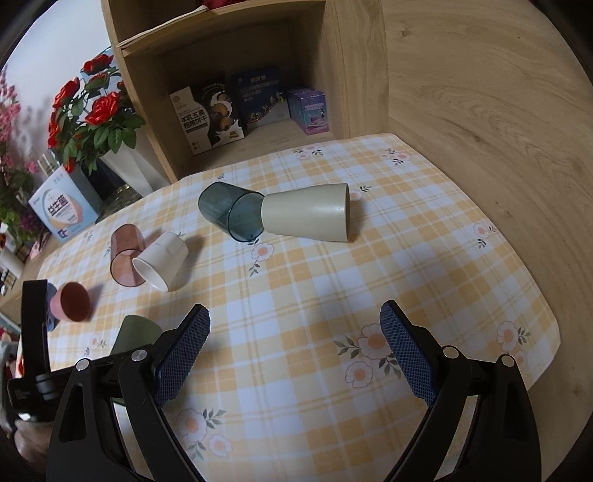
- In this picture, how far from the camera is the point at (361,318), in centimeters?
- 21.9 centimeters
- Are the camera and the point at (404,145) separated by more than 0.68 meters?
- no
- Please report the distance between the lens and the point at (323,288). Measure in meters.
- 0.248 meters
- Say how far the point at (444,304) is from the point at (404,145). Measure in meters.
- 0.379 meters
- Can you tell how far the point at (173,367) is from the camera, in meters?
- 0.070 meters
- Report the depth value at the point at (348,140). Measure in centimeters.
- 47.3 centimeters
